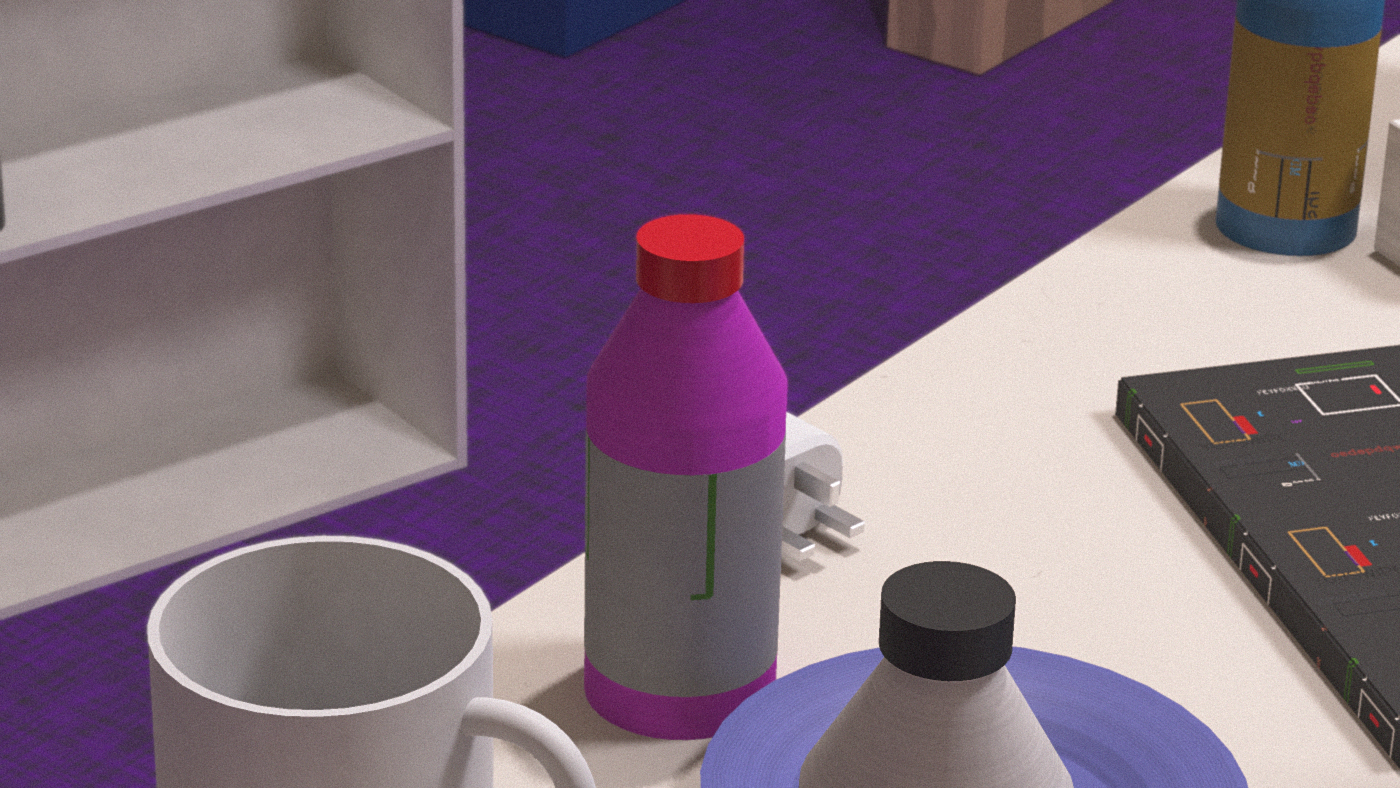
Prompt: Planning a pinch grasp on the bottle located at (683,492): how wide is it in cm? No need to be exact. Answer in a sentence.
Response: Edge to edge, the bottle located at (683,492) spans 6 centimeters.

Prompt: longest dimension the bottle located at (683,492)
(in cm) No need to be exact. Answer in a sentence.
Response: Measured along its longest side, the bottle located at (683,492) is about 15 centimeters.

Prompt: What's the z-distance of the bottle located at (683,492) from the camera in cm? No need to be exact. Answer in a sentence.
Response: The bottle located at (683,492) has a depth from the camera of 101 centimeters.

